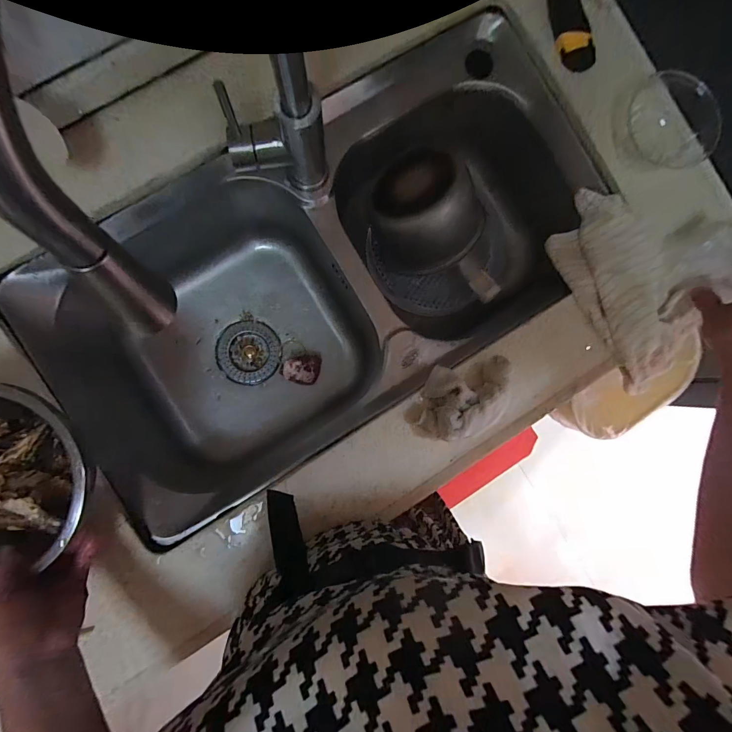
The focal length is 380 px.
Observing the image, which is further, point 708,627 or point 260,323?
point 260,323

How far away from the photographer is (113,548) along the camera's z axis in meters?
0.407

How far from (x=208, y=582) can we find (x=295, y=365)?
0.317 meters

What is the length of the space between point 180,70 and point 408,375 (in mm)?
448

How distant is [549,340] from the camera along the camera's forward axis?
48.7 centimetres

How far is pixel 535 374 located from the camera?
0.485 metres

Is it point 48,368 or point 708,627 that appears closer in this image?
point 708,627

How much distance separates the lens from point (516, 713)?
0.140 m

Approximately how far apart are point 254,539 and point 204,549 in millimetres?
58

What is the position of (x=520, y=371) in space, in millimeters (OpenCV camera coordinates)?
(193, 8, 481)

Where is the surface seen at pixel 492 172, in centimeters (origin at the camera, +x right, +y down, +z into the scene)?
(20.8, -31.7, 63.9)

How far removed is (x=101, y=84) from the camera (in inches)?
16.09

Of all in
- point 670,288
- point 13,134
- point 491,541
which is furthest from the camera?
point 491,541

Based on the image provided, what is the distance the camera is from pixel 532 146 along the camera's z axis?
1.888 feet

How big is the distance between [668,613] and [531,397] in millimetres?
308

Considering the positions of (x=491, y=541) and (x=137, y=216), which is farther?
(x=491, y=541)

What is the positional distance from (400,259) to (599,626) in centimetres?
51.8

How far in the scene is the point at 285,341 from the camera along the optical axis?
0.650 metres

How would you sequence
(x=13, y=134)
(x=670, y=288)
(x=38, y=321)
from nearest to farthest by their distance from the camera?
(x=13, y=134), (x=38, y=321), (x=670, y=288)

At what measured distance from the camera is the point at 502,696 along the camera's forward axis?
0.144 metres

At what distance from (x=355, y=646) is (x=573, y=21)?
701 mm

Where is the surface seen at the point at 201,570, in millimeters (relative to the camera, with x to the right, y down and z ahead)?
(-191, 238, 428)

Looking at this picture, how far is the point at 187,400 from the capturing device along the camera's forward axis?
2.000 ft
